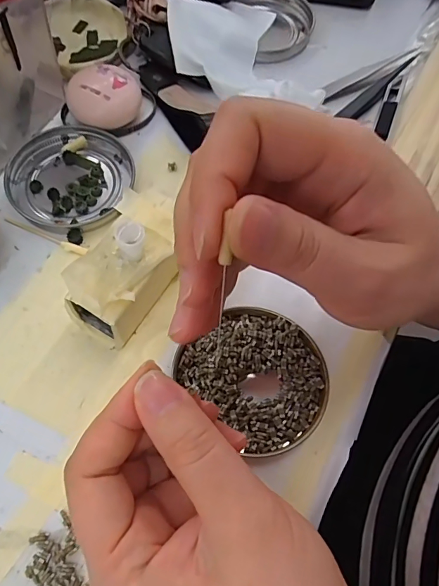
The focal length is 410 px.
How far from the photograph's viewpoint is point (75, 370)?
213 mm

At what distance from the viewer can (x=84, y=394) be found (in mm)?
208

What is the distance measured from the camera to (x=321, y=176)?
138 mm

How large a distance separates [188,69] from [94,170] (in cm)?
9.8

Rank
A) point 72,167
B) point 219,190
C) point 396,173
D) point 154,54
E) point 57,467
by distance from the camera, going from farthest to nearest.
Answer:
point 154,54
point 72,167
point 57,467
point 396,173
point 219,190

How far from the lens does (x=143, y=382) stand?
0.437ft

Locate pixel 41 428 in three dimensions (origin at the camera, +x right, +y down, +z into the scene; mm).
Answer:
(-92, 70, 197)

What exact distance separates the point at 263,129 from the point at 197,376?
0.124 meters

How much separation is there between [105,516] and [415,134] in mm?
304

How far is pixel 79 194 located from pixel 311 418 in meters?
0.193

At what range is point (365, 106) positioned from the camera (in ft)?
1.041

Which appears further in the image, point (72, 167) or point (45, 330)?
point (72, 167)

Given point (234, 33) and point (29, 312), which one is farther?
point (234, 33)

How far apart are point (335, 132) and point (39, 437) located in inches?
7.28

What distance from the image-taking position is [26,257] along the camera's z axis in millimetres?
244

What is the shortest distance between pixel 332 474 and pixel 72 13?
382 mm

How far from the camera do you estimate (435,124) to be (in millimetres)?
313

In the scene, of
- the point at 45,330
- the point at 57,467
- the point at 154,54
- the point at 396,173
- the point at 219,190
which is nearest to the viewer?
the point at 219,190

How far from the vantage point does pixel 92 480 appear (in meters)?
0.126

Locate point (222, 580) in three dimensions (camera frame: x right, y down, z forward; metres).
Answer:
(0.001, 0.086, 0.113)

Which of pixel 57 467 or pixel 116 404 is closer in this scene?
pixel 116 404

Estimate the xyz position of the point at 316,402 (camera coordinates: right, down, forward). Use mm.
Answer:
(50, 58, 210)

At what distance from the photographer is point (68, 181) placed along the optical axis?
27.0 centimetres
